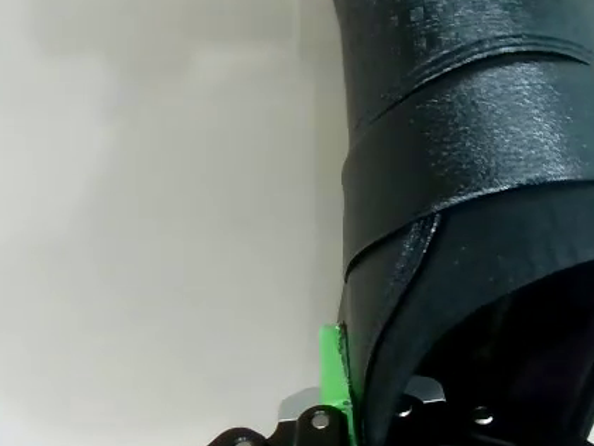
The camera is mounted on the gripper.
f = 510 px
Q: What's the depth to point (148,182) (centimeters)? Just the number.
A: 16.3
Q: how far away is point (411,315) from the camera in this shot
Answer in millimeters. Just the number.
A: 95
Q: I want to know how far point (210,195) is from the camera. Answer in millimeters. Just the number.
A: 168
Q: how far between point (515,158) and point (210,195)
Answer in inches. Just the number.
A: 4.2
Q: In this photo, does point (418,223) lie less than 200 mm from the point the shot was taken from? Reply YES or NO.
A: YES
